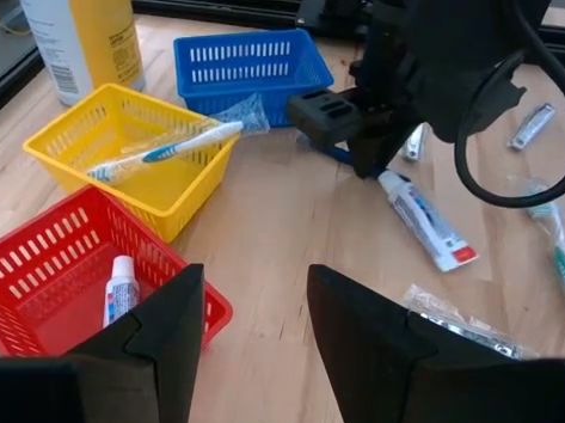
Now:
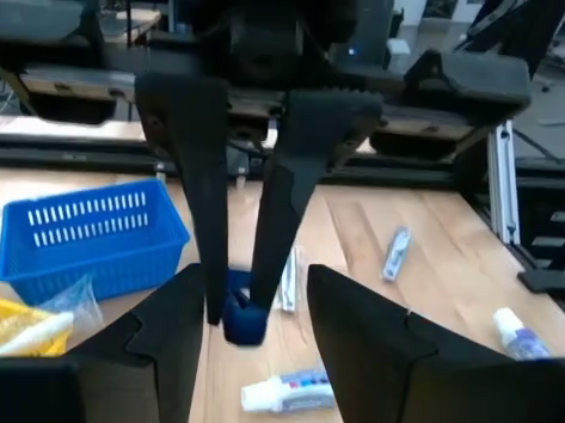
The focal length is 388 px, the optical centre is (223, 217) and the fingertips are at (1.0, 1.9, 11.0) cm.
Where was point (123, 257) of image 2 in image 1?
[273, 90]
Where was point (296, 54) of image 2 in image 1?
out of view
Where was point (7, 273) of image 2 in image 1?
[185, 91]
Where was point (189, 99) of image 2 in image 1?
out of view
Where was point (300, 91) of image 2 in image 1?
out of view
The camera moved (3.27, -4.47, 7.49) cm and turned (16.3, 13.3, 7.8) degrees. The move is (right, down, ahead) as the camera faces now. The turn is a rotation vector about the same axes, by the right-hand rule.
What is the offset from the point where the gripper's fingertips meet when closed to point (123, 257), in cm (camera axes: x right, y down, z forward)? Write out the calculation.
Same point in image 1: (273, 90)
Lens distortion: small
With the camera's turn undone = (273, 90) rotated by (-16.3, -13.3, -7.8) degrees = (172, 205)
Disparity in y = 205 - 257 = -52 px
Pixels from centre = 205 - 217 = -12 px
Depth = (focal length * move down - pixels from centre * move ahead) / disparity = (388 * (-4.47) - (-12) * 7.49) / (-52) = (-1734.36 - (-89.88)) / (-52) = -1644.48 / (-52) = 31.6 cm
Right of the camera = (x - centre x) * depth / focal length = (123 - 223) * 31.6 / 388 = -8.1 cm
Down from the camera = (y - centre y) * depth / focal length = (257 - 217) * 31.6 / 388 = 3.3 cm
Offset = (right, down, depth) - fingertips = (-8.1, 3.3, 31.6) - (1.0, 1.9, 11.0) = (-9.1, 1.4, 20.6) cm
Between the fingers? no
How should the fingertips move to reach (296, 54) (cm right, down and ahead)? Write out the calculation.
Same point in image 1: out of view, so can't triangulate
Estimated depth ≈ 12.7 cm
Right of the camera = (x - centre x) * depth / focal length = (296 - 223) * 12.7 / 388 = 2.4 cm
Down from the camera = (y - centre y) * depth / focal length = (54 - 217) * 12.7 / 388 = -5.3 cm
Offset = (right, down, depth) - fingertips = (2.4, -5.3, 12.7) - (1.0, 1.9, 11.0) = (1.4, -7.2, 1.7) cm
Between the fingers? no
